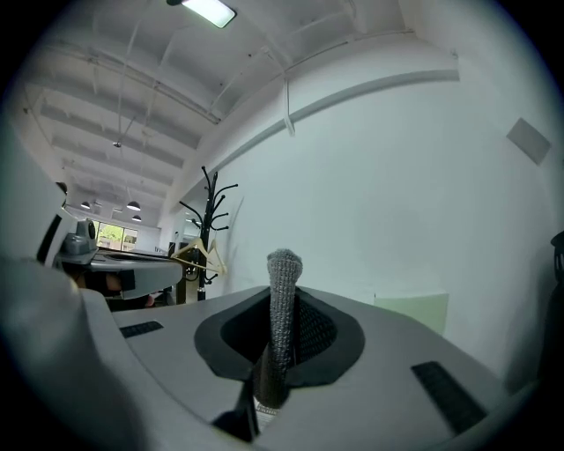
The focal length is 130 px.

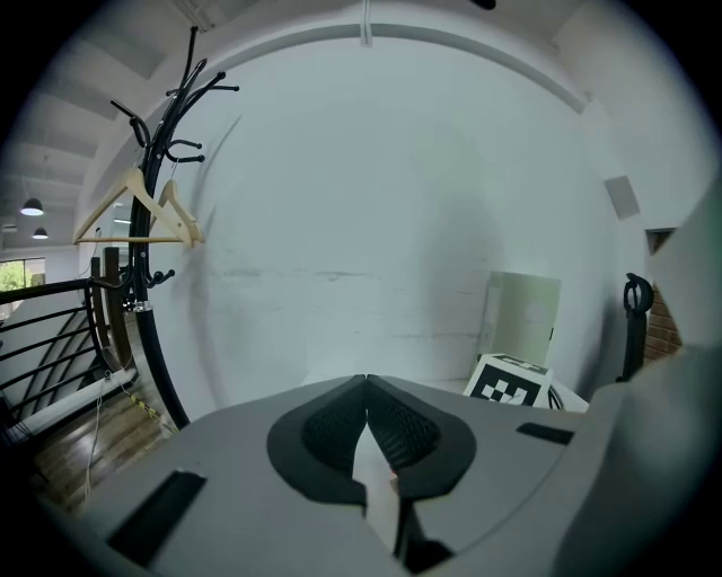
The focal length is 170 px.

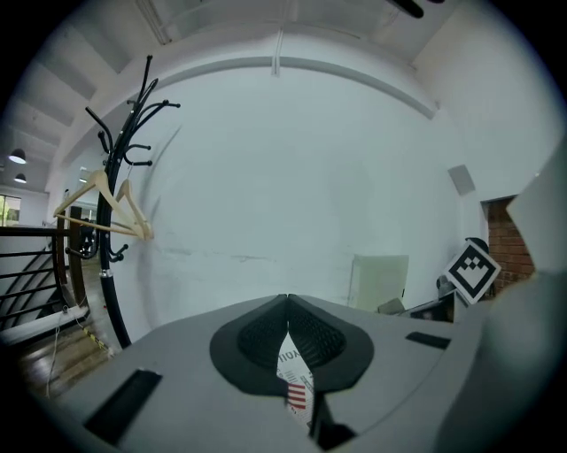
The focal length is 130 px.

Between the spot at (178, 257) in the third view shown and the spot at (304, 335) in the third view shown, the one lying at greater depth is the spot at (178, 257) in the third view shown.
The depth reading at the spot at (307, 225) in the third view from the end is 63 cm.
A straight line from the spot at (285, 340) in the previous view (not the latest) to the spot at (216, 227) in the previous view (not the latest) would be 43 cm long.
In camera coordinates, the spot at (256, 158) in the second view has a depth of 39 cm.
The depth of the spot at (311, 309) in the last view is 8 cm.
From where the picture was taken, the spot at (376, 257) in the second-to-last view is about 41 cm away.
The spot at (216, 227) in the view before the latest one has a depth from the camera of 42 cm.
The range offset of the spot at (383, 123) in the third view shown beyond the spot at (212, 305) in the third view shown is 8 cm.
